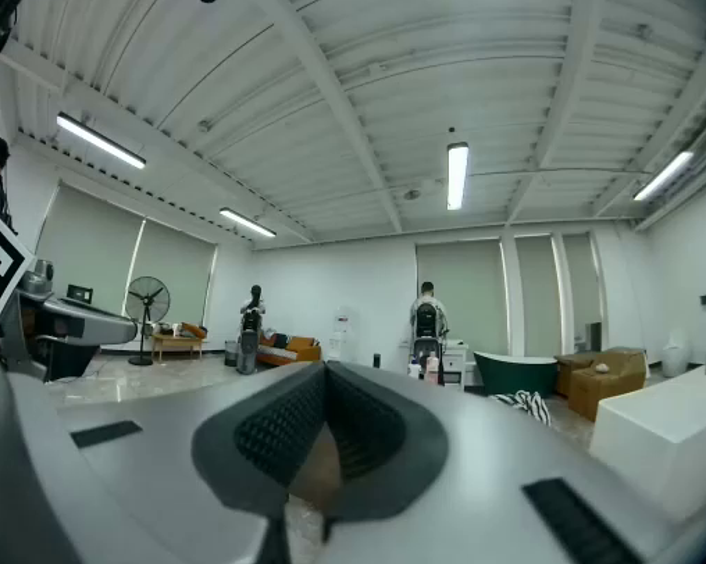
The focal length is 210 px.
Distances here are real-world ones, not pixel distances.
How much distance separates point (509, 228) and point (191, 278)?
245.38 inches

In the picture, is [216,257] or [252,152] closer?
[252,152]

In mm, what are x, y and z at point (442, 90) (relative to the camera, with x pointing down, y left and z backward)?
(-1486, -758, -1234)

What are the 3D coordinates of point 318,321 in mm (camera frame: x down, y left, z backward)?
(796, 669, -4133)

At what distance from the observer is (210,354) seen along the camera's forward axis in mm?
3793

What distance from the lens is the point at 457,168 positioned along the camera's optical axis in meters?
1.77

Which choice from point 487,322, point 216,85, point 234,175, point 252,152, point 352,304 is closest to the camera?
point 216,85

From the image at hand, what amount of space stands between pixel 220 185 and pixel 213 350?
356.7cm

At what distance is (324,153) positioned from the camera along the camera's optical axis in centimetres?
202.1

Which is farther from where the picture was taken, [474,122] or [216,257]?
[216,257]

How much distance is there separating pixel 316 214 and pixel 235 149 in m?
1.78

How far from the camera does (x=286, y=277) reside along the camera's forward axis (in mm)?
4596

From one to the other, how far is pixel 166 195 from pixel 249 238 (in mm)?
2309

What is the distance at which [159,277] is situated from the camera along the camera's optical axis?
3083 millimetres

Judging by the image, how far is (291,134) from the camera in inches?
67.56

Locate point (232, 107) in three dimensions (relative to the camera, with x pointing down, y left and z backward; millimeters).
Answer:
(-1539, 1041, -1313)

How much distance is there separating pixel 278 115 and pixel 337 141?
62.9cm

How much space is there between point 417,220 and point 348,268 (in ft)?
5.24

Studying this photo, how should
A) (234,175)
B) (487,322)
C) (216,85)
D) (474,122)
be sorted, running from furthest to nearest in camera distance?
(487,322) > (234,175) > (474,122) > (216,85)

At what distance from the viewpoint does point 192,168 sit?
1829 millimetres

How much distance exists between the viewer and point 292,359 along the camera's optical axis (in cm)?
343.5

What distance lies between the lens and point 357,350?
374.1 centimetres
